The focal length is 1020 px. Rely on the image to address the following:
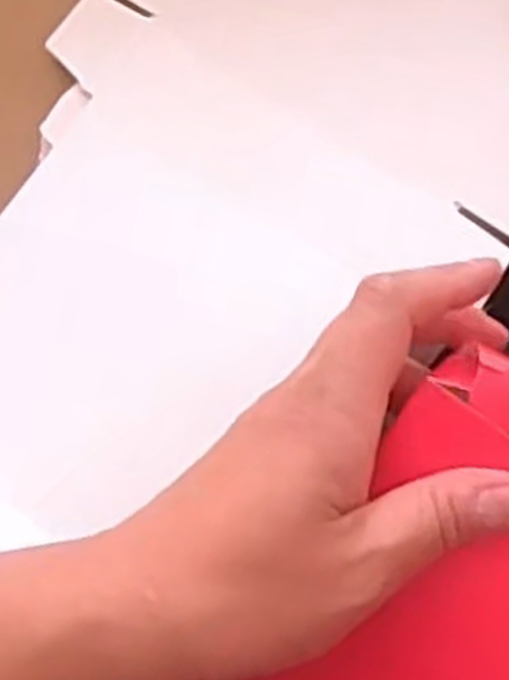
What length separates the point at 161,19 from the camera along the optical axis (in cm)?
36.5

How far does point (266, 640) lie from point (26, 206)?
16.8 centimetres

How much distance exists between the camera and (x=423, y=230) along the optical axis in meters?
0.357

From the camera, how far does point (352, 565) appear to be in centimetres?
26.5

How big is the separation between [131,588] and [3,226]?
142 millimetres

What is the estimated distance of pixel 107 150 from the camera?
35.6cm

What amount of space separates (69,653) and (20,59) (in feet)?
0.706

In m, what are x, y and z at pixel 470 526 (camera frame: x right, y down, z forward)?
(0.057, 0.049, 0.281)

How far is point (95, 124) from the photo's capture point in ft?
1.166

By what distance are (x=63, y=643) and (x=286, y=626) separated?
55 millimetres

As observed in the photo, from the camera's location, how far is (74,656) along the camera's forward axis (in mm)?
260

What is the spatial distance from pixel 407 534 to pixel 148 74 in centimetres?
18.8

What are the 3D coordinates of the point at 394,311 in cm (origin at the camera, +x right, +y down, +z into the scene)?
(3.8, -0.8, 27.9)

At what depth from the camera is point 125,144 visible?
357mm

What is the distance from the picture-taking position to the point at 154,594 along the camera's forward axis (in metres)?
0.261

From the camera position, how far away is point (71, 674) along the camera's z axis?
0.853ft

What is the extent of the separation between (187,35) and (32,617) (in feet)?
0.689

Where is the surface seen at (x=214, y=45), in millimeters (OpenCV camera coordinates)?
(-15, -109, 367)
